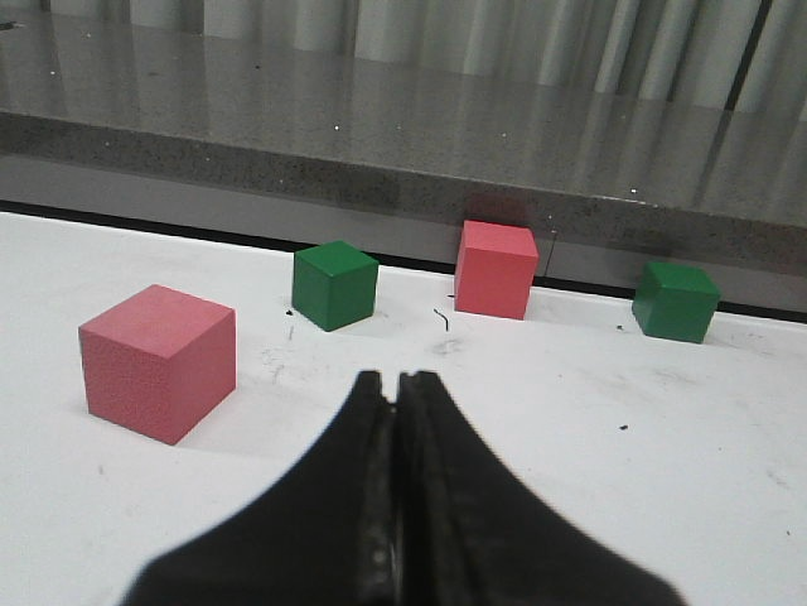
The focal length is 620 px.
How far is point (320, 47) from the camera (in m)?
1.14
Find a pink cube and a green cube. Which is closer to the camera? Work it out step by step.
Pink cube: at (158, 352), depth ≈ 32.3 cm
Green cube: at (334, 274), depth ≈ 45.2 cm
Depths: 32.3 < 45.2
Closer to the camera: pink cube
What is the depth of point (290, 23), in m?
1.12
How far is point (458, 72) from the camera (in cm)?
111.8
